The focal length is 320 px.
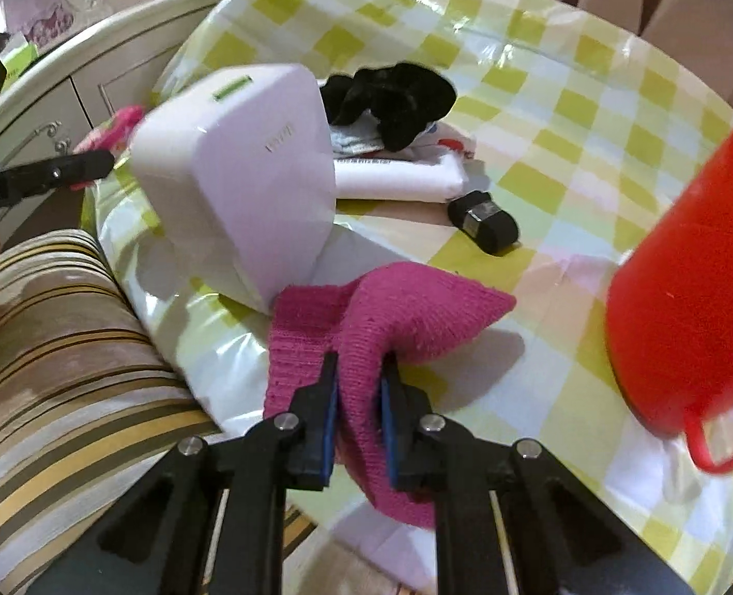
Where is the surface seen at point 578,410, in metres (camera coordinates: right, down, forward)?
(0.119, 0.065, 0.143)

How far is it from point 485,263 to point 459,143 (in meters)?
0.10

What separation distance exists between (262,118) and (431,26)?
1.547 feet

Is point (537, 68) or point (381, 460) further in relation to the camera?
point (537, 68)

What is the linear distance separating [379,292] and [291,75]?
99 millimetres

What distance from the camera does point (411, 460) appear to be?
70 millimetres

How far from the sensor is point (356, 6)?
32.9 centimetres

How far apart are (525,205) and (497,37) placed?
13.64 inches

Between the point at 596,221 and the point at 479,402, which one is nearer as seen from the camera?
the point at 479,402

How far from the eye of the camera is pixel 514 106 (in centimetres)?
32.8

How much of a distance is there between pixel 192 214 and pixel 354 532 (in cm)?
15.5

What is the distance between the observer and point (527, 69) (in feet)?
1.08

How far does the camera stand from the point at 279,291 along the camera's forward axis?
16.1cm

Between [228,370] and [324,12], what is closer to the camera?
[228,370]

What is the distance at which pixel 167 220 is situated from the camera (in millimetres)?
120

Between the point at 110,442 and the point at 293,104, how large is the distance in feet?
0.59

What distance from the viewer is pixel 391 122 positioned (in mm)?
196

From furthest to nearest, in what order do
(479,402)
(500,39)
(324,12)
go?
(500,39), (324,12), (479,402)

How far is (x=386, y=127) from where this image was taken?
19.8 centimetres

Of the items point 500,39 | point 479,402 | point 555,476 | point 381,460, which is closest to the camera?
point 555,476

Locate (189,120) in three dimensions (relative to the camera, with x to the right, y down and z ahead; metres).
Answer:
(-0.063, -0.062, 0.088)

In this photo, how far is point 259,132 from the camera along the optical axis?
4.04 inches

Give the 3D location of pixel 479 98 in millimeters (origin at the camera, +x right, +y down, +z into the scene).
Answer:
(149, -256, 338)
